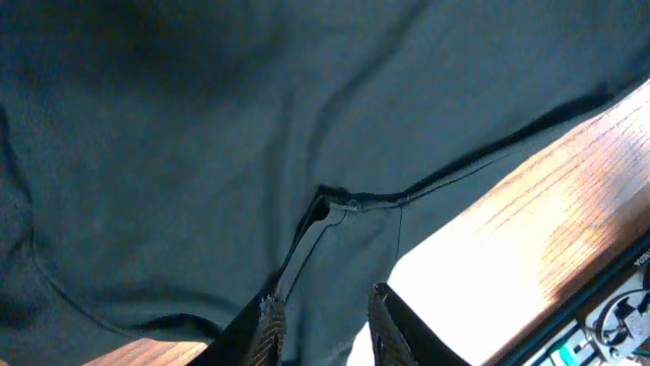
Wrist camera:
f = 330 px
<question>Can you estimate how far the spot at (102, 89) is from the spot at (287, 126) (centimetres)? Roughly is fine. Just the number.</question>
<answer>13</answer>
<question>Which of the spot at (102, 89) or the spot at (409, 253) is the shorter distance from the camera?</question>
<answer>spot at (102, 89)</answer>
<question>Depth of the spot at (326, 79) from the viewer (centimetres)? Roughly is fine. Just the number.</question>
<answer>26</answer>
